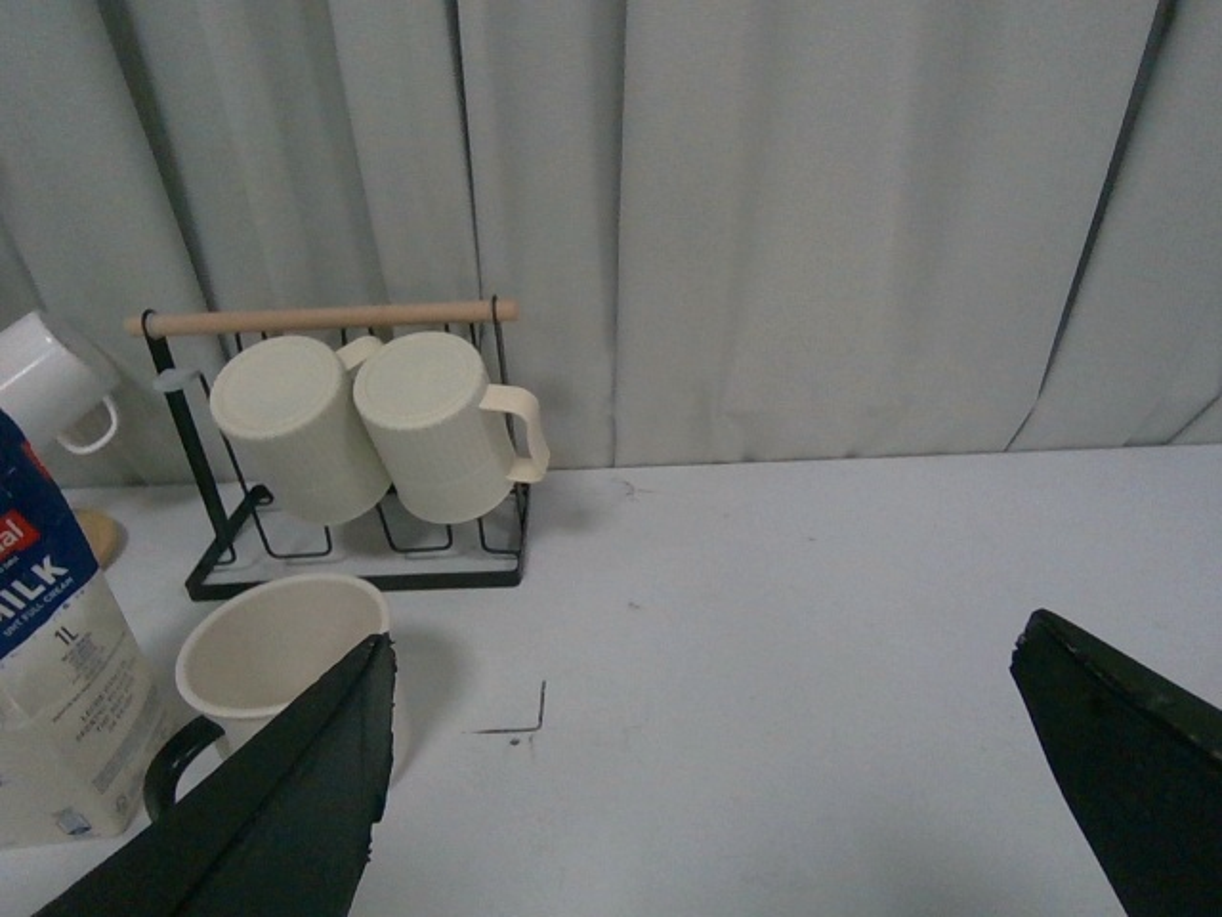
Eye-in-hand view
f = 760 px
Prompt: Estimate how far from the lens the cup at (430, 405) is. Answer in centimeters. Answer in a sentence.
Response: From where the picture was taken, the cup at (430, 405) is about 41.3 cm away.

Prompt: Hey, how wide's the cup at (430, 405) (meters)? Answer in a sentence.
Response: Side to side, the width of the cup at (430, 405) is about 0.084 m.

